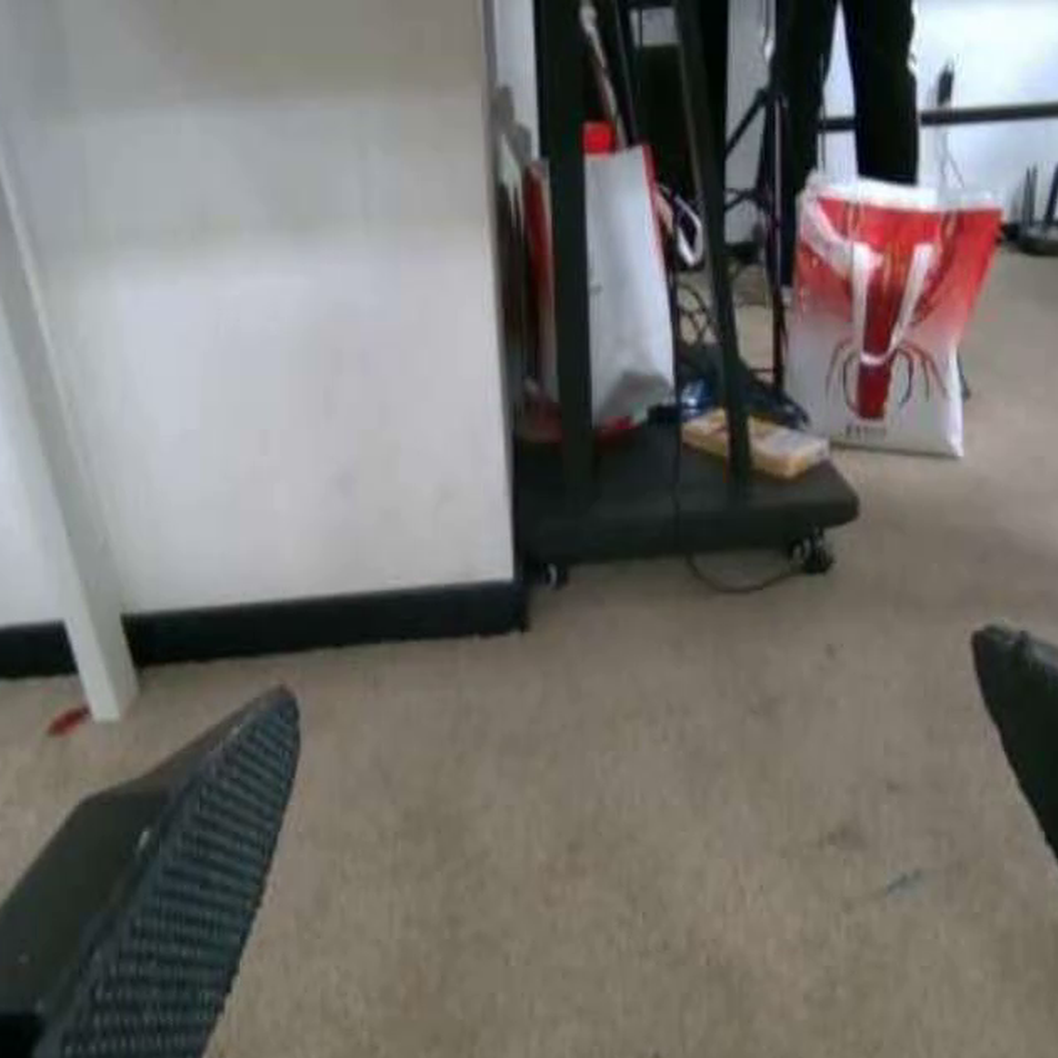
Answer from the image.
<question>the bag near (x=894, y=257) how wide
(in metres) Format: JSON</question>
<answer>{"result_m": 0.251}</answer>
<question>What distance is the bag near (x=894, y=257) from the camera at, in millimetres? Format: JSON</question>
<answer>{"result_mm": 1212}</answer>
